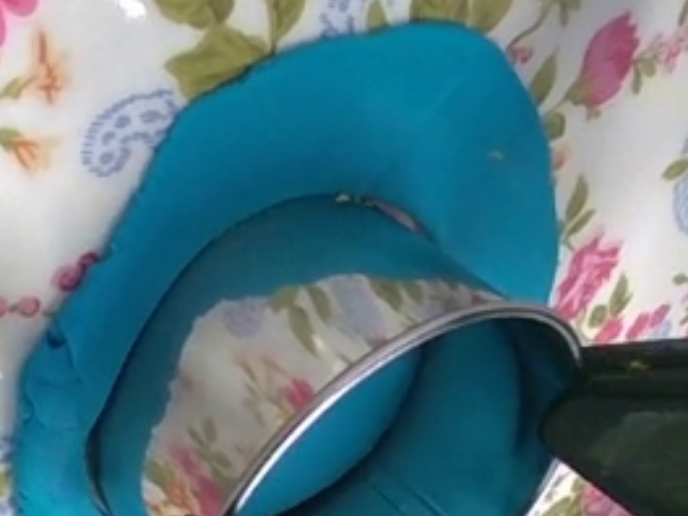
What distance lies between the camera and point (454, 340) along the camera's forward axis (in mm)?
178

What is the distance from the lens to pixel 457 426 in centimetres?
18.0

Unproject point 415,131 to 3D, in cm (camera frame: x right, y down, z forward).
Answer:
(1.0, -1.8, 16.9)

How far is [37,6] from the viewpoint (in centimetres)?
12.5

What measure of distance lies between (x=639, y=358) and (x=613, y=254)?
0.066 meters

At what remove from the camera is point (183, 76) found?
143mm

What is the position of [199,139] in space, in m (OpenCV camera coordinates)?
(-0.019, -0.015, 0.148)

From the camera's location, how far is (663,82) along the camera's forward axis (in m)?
0.214

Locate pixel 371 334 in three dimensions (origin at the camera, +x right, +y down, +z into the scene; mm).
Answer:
(3, 10, 139)

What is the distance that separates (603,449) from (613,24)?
0.071 m

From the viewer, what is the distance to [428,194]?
176 mm

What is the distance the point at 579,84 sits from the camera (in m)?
0.198

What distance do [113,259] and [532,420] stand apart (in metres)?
0.070

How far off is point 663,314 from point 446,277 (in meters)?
0.126

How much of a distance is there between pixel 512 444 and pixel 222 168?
0.064 meters

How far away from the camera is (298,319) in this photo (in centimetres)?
14.3

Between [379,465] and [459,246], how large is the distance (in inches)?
1.49

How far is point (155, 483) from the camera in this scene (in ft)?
0.484
